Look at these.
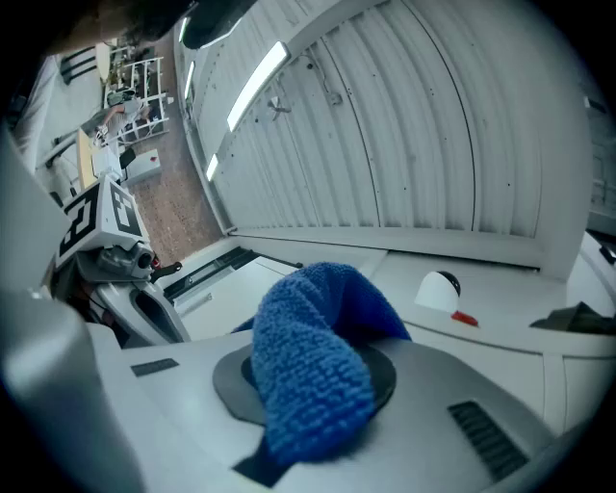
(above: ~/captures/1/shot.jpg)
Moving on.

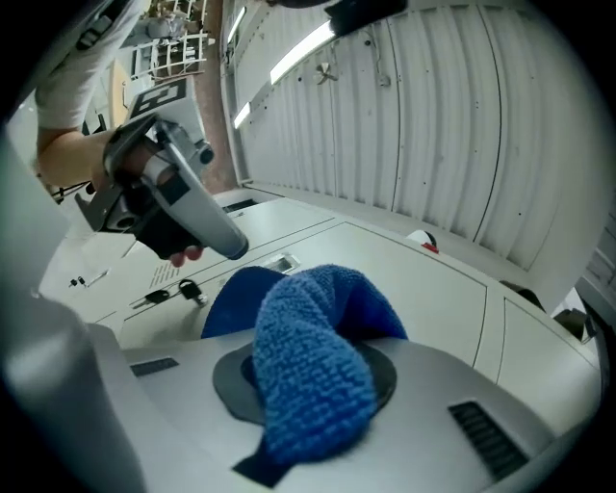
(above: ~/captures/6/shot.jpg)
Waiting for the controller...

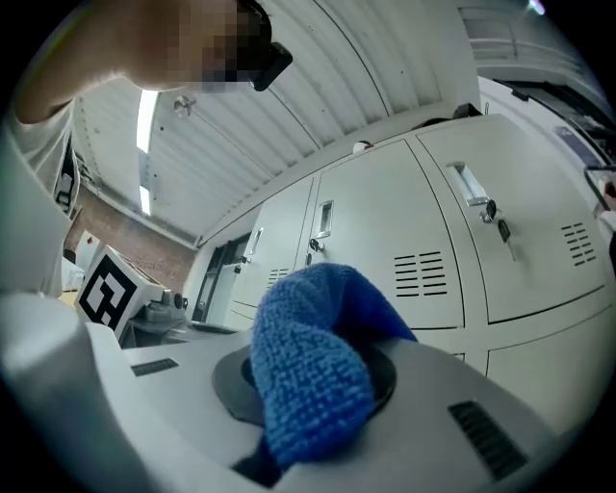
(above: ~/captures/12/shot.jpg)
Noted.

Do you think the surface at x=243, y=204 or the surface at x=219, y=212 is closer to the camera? The surface at x=243, y=204.
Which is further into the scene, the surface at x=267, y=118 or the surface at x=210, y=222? The surface at x=210, y=222.
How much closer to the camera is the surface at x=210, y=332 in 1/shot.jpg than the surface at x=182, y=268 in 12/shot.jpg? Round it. 319 centimeters.
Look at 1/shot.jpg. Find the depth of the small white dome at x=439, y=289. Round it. 15 centimeters.
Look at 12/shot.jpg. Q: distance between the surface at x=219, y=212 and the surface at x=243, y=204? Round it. 83 centimeters.
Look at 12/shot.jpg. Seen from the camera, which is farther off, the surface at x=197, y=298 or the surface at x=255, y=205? The surface at x=197, y=298.
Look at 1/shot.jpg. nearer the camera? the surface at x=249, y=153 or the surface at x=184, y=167 The surface at x=249, y=153.
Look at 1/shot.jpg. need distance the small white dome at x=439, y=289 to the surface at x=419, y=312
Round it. 7 centimeters.
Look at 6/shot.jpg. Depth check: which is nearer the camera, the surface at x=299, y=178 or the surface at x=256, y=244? The surface at x=256, y=244.
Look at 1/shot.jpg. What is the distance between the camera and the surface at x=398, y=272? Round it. 87 centimeters.
